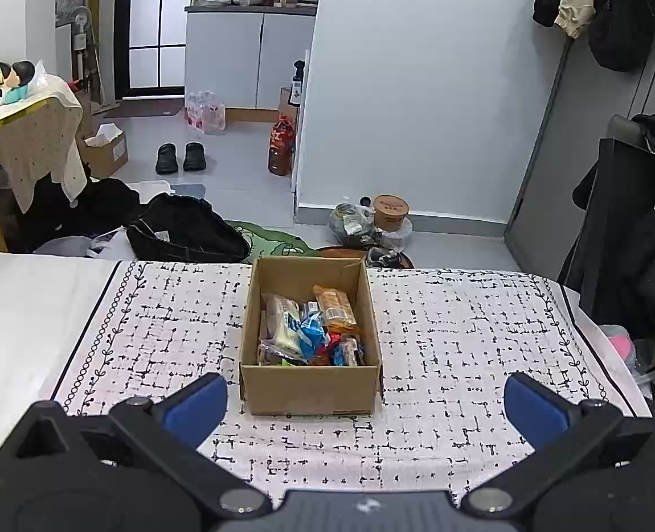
front-most of the point at [311, 454], the point at [448, 49] ... the point at [311, 454]
front-most of the point at [528, 191], the point at [586, 153] ... the point at [586, 153]
front-most of the point at [599, 54], the point at [110, 296] ... the point at [110, 296]
the point at [132, 312] range from camera ... 24 inches
dist the point at [528, 191] to the point at [132, 312] ... 61 inches
3D distance between the point at [311, 454] and the point at [586, 153] ... 53 inches
the point at [448, 49] to the point at [110, 296] dist ... 52 inches
